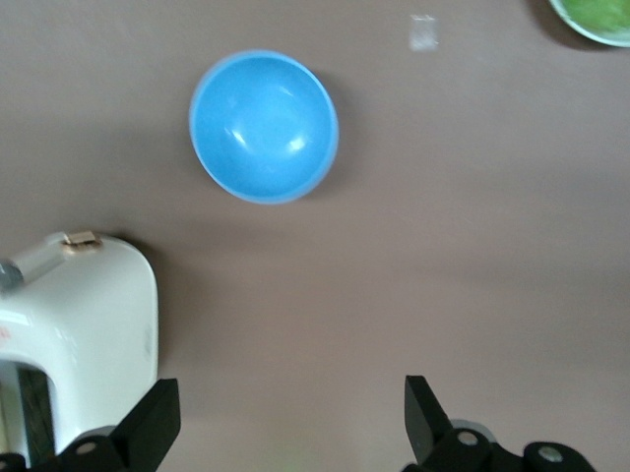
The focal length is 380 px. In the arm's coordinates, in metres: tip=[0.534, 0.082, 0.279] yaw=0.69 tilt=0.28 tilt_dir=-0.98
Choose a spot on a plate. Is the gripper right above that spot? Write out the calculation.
Plate: pixel (596, 17)
Going straight down, the gripper lands at: (314, 203)
Gap right in the image ≈ 0.255 m
Gap up in the image ≈ 0.175 m
Image right, in the arm's axes = (cos(yaw), sin(yaw)) = (cos(0.69), sin(0.69)) = (0.771, 0.637)
Image up, in the arm's axes = (-sin(yaw), cos(yaw)) = (-0.637, 0.771)
Move = gap right * image right + gap up * image up = 0.255 * (0.771, 0.637) + 0.175 * (-0.637, 0.771) = (0.085, 0.297) m
Target = tip + move = (0.534, 0.082) + (0.085, 0.297) = (0.619, 0.379) m
Length of the move = sqrt(0.085^2 + 0.297^2) = 0.309 m
Lined up (within 0.02 m)? 0.309 >= 0.02, so no
